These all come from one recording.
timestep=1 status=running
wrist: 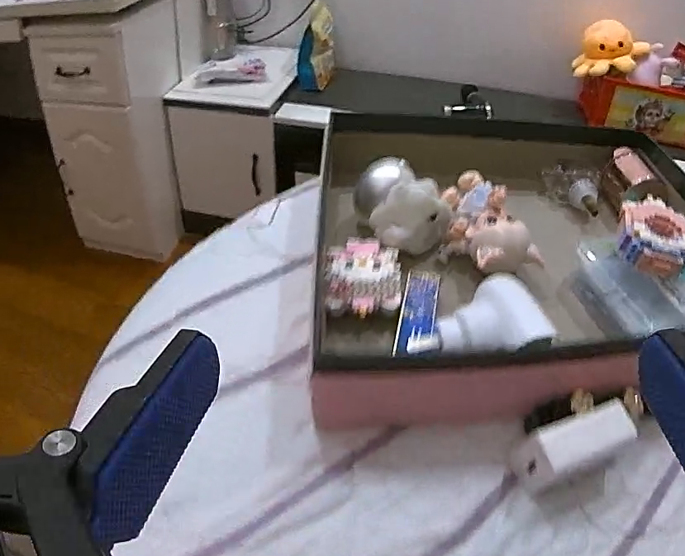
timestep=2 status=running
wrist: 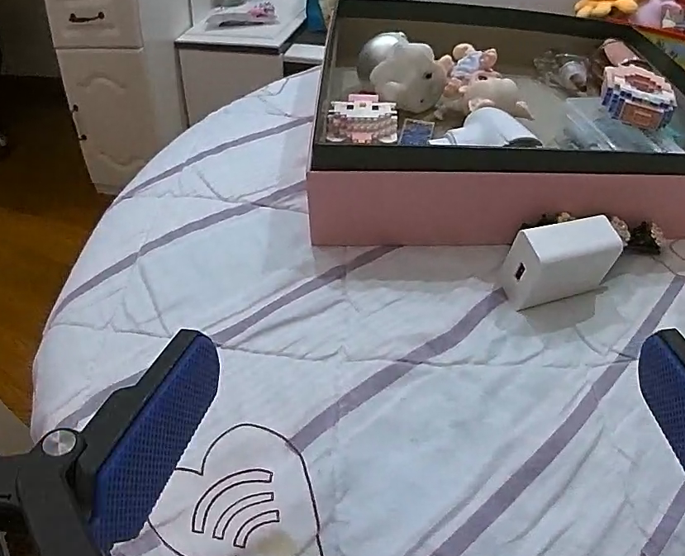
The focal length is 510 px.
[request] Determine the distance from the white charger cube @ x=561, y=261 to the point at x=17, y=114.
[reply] 222.0 centimetres.
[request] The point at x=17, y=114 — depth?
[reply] 174.5 centimetres.
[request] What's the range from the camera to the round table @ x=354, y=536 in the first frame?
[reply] 20.6 centimetres.
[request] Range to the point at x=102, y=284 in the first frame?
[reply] 130.2 centimetres.
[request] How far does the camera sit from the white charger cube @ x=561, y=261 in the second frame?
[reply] 20.7 centimetres.
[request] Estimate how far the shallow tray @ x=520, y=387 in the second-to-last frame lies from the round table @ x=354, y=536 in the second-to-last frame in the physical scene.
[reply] 10.3 centimetres.
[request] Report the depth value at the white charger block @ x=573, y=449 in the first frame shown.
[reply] 19.8 centimetres.
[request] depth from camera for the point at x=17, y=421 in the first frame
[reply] 97.3 centimetres.
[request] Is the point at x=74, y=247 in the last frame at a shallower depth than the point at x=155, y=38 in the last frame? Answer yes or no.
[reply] No.
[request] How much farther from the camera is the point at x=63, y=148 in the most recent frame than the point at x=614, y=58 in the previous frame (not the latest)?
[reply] 52.8 centimetres.
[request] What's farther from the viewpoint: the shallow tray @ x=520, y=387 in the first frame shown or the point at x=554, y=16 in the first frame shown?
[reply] The point at x=554, y=16 in the first frame shown.
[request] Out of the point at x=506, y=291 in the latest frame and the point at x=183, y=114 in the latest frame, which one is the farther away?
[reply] The point at x=183, y=114 in the latest frame.
